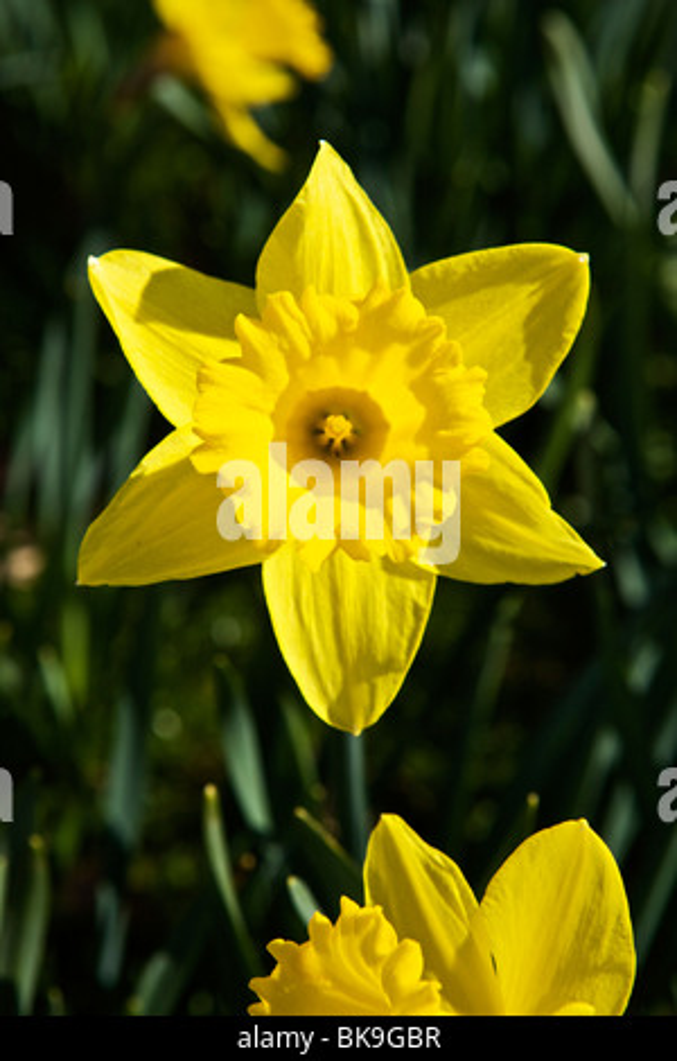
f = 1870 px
1. Find the depth of the partially visible daffodil at bottom seen at column 466, row 937. In mm, please. Answer in JSON.
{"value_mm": 294}
2. Need depth of the flower center seen at column 335, row 425 from the camera. In mm, please. Answer in JSON.
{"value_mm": 339}
3. The point at column 366, row 285 vs the point at column 265, row 852: is the first one nearer the camera? Answer in JSON.
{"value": true}
4. How far does the point at column 411, row 606 lie from the point of view of this shot (mm)? Answer in JSON.
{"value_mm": 315}
